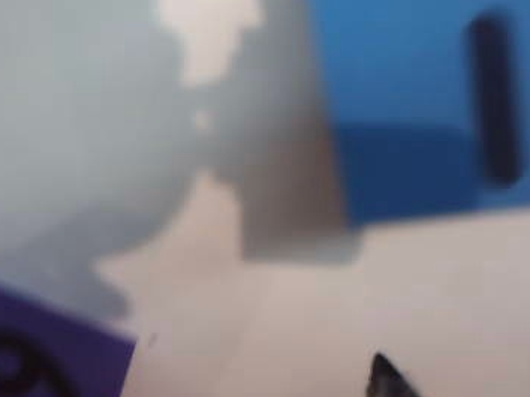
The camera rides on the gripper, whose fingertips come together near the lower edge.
Question: Along the gripper's axis, how far is the blue block at x=481, y=23 ahead of the jaws? [centimeters] Just the number.
Answer: 3.4

Question: For the next grasp on the blue block at x=481, y=23, shift left or shift right?
Answer: right

Question: Based on the wrist camera image, which vertical direction must the end effector shift to point directly at the blue block at x=481, y=23?
Answer: up

